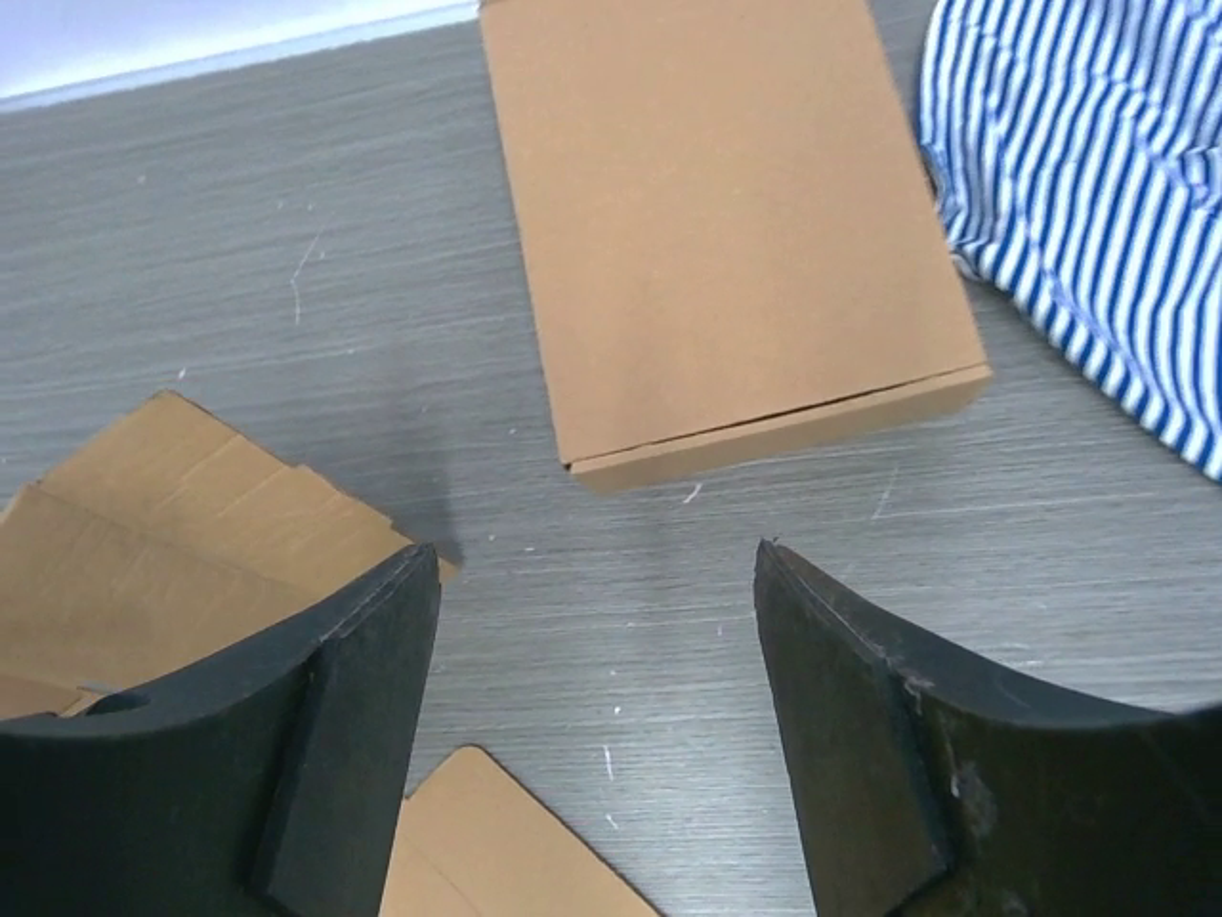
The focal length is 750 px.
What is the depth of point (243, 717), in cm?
7.2
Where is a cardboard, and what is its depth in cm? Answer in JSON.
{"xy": [482, 851], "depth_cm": 36.2}
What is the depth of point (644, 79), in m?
0.360
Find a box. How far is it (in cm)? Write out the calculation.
Location: (749, 291)
Edges: (523, 250), (923, 176)
Span in pixels = sqrt((923 - 523)^2 + (250 - 176)^2) = 407 px
Actual span ≈ 18.1 cm
Distance from the camera = focal length * actual span / span in pixels = 750 * 18.1 / 407 = 33.4 cm
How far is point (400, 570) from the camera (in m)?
0.129
